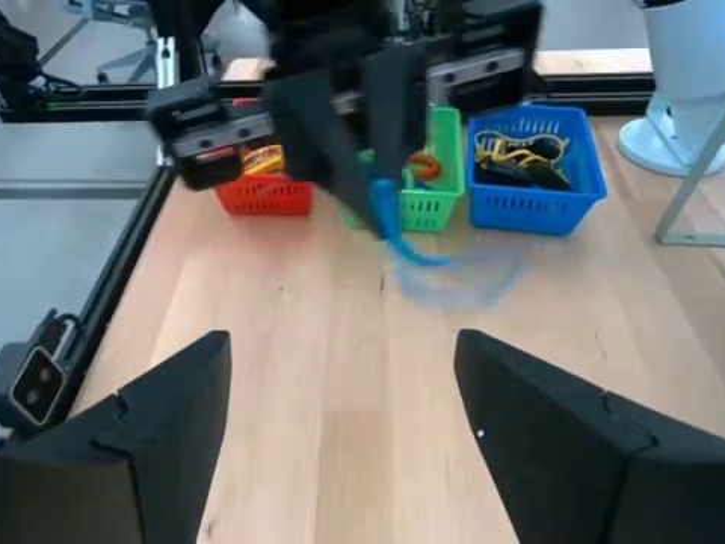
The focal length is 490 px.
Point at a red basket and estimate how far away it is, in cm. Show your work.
Pixel: (260, 194)
Opposite edges: (215, 193), (311, 195)
Apparent span = √((311 − 215)² + (195 − 193)²) = 96 px
Physical span ≈ 9.7 cm
Depth = focal length × physical span ÷ apparent span = 490 × 9.7 ÷ 96 = 49.5 cm
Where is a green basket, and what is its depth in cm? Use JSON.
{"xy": [428, 204], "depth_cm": 44.1}
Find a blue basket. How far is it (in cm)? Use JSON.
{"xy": [514, 209], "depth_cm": 44.1}
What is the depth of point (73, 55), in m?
2.783
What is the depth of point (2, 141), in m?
2.294
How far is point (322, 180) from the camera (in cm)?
23.1
